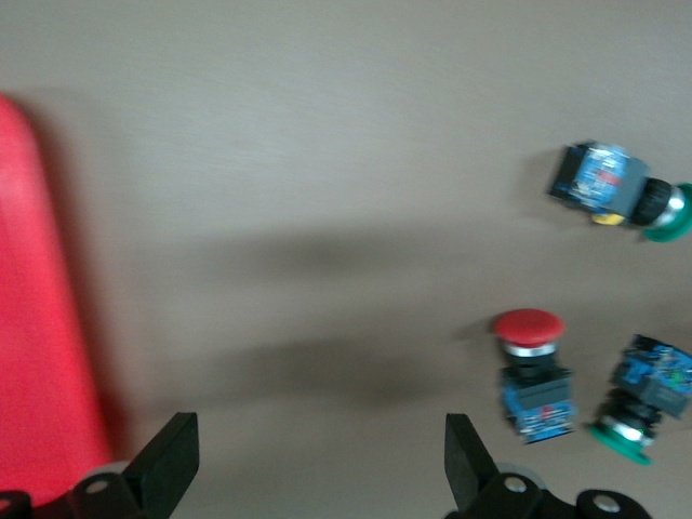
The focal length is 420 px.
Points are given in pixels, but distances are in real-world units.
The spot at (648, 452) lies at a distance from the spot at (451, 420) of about 10.2 in.
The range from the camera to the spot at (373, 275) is 10.2 in.
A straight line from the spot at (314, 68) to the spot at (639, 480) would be 14.4 in long.
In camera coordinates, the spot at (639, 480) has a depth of 12.1 in.
